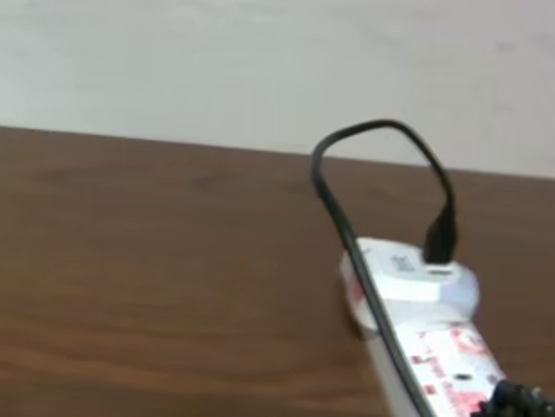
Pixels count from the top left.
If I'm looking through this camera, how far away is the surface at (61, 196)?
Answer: The distance between the lens and the surface at (61, 196) is 47.9 cm.
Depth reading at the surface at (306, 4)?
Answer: The surface at (306, 4) sits 57.5 cm from the camera.
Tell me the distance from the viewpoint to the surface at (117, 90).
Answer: The depth of the surface at (117, 90) is 58.7 cm.
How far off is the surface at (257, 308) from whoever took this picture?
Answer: Looking through the camera, the surface at (257, 308) is about 39.2 cm away.
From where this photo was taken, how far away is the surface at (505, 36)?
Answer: The distance between the lens and the surface at (505, 36) is 61.7 cm.
